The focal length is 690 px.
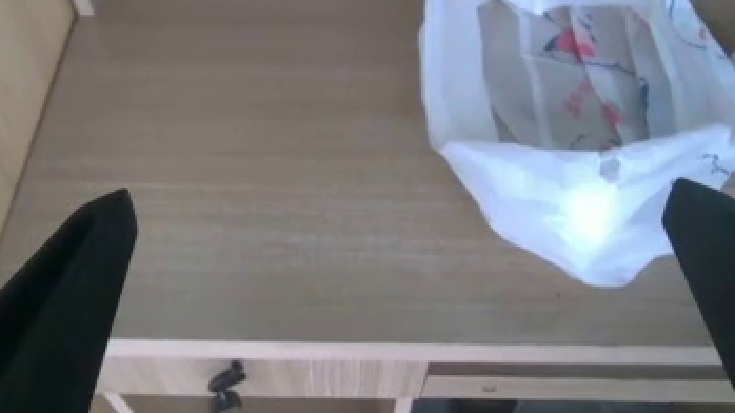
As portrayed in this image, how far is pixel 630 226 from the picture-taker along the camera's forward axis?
1.523 ft

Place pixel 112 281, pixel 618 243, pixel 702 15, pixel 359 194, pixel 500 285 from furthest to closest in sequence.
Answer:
pixel 702 15, pixel 359 194, pixel 500 285, pixel 618 243, pixel 112 281

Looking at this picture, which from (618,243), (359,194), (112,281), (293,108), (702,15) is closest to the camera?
(112,281)

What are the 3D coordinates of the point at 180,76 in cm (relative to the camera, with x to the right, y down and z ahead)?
(-16.3, -11.1, 60.3)

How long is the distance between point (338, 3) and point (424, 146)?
19.0 centimetres

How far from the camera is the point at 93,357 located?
0.109 m

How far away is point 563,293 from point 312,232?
0.597 feet

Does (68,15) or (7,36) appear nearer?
(7,36)

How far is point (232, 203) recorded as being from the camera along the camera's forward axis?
1.729 feet

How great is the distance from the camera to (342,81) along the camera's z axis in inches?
23.98

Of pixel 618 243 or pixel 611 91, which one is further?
pixel 611 91

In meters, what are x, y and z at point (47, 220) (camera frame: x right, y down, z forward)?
(-0.239, 0.011, 0.510)

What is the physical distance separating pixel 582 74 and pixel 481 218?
0.590 ft

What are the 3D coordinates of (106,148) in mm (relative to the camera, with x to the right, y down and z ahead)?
(-209, -46, 552)

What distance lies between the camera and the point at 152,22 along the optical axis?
64.3cm

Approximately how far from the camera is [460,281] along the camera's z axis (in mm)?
497

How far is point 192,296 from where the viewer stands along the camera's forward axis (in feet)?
1.571

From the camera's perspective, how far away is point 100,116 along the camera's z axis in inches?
22.51

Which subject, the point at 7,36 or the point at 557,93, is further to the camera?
the point at 557,93

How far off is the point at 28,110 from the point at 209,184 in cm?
15.9

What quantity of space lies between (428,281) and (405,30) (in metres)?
0.265

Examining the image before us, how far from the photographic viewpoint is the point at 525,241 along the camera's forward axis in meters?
0.457

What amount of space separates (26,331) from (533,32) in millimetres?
611
